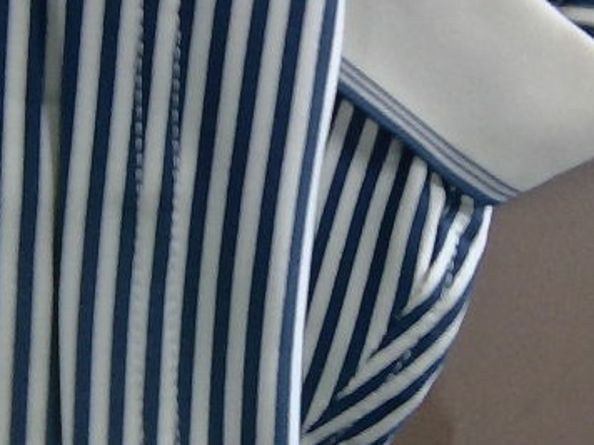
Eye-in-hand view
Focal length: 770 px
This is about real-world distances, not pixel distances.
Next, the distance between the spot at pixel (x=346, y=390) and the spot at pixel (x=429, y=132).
53 mm.

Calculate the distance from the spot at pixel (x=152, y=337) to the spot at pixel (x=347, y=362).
40 mm.

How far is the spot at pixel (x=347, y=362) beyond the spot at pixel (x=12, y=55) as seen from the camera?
27 mm.

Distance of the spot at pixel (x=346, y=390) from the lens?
155 mm.

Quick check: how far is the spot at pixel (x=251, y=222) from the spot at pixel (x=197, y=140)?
17 mm.

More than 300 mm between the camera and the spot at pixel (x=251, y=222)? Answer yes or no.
No.

